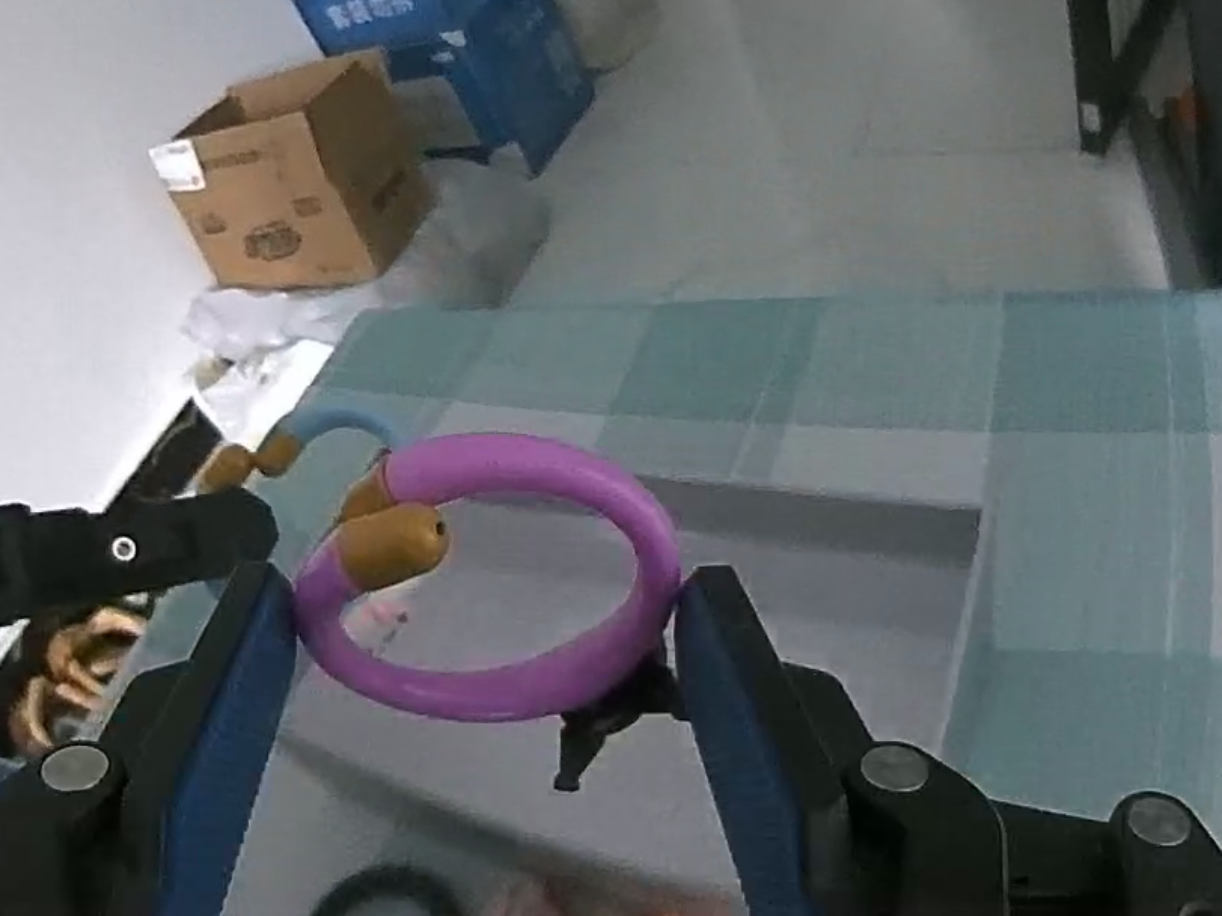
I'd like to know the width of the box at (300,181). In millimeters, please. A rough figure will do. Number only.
296

